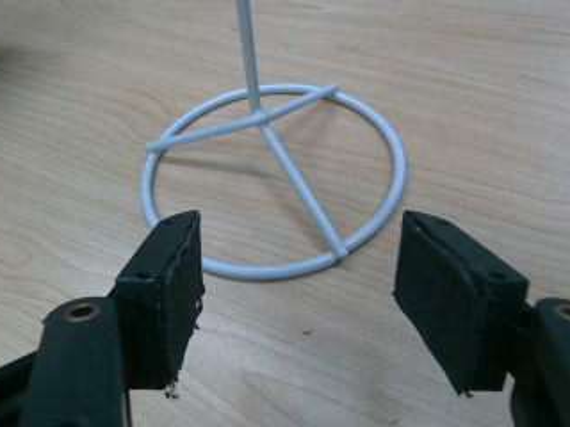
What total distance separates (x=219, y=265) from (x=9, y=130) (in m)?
0.190

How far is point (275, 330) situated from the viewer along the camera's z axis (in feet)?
0.494

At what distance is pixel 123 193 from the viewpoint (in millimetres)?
202

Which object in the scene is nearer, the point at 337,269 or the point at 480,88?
the point at 337,269

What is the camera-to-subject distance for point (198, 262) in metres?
0.094

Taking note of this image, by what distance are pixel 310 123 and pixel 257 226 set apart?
0.078 meters

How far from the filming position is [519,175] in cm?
19.0

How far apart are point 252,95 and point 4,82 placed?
0.230 m

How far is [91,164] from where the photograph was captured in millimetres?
218

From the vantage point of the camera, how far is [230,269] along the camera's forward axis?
165 millimetres

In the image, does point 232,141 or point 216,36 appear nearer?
point 232,141

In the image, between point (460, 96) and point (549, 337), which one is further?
point (460, 96)

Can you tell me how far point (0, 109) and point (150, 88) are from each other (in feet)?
0.357

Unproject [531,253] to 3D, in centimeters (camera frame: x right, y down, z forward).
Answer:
(10.1, 1.7, 16.3)

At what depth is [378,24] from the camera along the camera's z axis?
11.40 inches

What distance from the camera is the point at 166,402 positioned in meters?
0.137

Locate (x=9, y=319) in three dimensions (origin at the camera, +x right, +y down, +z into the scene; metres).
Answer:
(-0.119, 0.046, 0.161)
